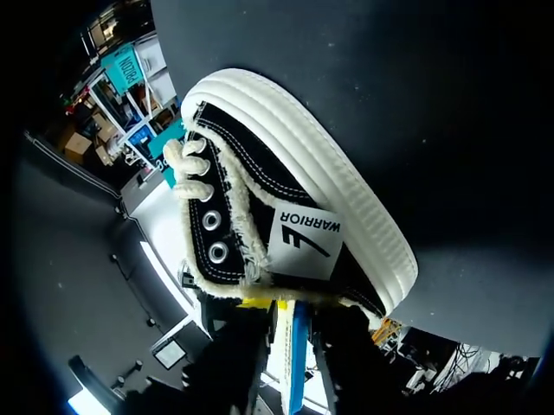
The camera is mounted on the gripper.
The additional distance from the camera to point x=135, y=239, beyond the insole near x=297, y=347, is 2567 mm.
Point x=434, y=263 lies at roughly 84 mm from the camera.
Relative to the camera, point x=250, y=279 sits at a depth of 85 mm.
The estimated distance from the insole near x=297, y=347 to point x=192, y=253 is 78 mm.
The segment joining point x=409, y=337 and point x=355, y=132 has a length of 1315 mm.
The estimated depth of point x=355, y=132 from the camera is 78 mm.
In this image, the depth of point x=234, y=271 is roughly 88 mm.
